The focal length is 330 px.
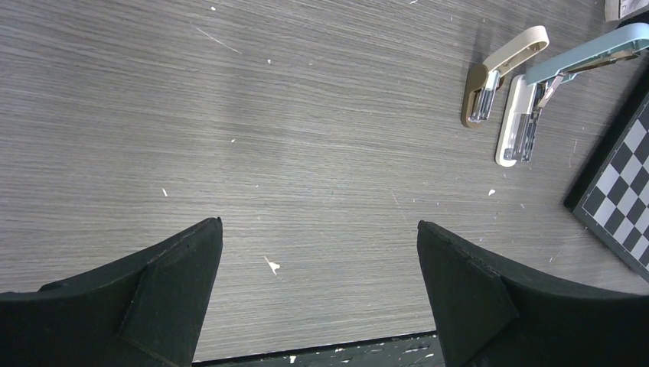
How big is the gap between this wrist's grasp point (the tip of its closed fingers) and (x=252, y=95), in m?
0.168

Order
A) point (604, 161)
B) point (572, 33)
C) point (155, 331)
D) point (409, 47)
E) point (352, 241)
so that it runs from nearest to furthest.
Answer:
point (155, 331) → point (409, 47) → point (352, 241) → point (572, 33) → point (604, 161)

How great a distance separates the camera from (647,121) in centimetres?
45.7

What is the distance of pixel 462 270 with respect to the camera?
0.329ft

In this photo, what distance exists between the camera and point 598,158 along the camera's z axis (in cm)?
45.4

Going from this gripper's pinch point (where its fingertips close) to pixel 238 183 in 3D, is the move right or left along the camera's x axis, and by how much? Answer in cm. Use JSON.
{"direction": "left", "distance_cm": 7.3}

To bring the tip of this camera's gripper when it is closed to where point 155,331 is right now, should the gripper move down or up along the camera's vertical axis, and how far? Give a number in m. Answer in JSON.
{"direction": "down", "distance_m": 0.022}

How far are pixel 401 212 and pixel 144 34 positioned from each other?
0.287m

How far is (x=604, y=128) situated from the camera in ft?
1.512

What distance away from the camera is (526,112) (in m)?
0.364

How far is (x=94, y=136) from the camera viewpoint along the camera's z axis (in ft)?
0.795

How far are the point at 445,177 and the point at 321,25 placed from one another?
211mm

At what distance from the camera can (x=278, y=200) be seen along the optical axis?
0.308 meters

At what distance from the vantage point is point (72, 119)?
23.5 cm

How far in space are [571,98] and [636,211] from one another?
0.238m

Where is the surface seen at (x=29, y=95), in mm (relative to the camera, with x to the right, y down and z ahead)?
(-201, -62, 223)

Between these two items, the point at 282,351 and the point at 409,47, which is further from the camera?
the point at 282,351

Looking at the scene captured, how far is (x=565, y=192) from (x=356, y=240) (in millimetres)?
331

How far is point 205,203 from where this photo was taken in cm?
28.4

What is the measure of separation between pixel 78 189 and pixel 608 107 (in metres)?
0.626

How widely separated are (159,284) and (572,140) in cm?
52.5

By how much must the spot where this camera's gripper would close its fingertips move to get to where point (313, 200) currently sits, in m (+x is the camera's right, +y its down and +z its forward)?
(-0.008, -0.003, 0.172)

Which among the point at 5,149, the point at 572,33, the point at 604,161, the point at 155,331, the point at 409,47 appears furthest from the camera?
the point at 604,161

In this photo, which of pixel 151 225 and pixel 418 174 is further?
pixel 418 174

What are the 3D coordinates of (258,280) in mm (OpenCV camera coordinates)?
(-64, 93, 321)

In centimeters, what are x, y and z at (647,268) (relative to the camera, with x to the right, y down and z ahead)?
(55.4, 14.3, 56.2)

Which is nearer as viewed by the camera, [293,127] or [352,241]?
[293,127]
